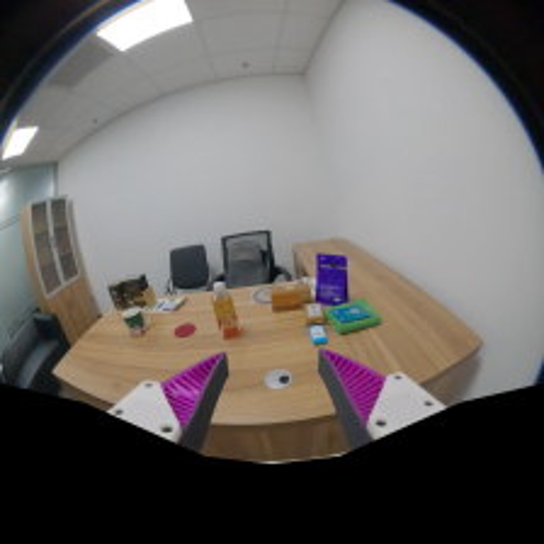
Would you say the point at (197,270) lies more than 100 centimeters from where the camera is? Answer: yes
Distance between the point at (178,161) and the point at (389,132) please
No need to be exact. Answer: 184 centimeters
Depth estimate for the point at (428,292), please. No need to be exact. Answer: 74 centimeters
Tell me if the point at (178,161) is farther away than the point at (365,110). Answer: yes
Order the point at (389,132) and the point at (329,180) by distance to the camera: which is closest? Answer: the point at (389,132)
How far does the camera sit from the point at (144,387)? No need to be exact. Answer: 8 centimeters
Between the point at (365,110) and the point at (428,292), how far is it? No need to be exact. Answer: 101 centimeters
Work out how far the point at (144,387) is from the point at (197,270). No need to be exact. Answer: 187 centimeters
